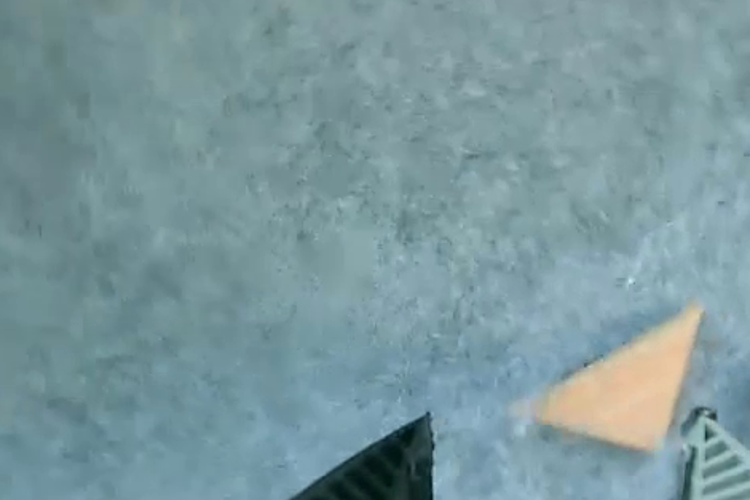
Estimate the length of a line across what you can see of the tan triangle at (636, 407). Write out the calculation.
Real size ≈ 2.4 cm
Edge pixels: (607, 356), (659, 446)
Apparent size = sqrt((659 - 607)^2 + (446 - 356)^2) = 104 px
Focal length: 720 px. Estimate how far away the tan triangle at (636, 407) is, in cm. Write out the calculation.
Distance from the camera = focal length * real size / apparent size = 720 * 2.4 / 104 = 16.6 cm
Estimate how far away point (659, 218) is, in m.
0.16
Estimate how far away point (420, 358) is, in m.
0.18
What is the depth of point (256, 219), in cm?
18.2
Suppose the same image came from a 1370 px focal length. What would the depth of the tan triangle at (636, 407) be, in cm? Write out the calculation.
Distance from the camera = focal length * real size / apparent size = 1370 * 2.4 / 104 = 31.6 cm
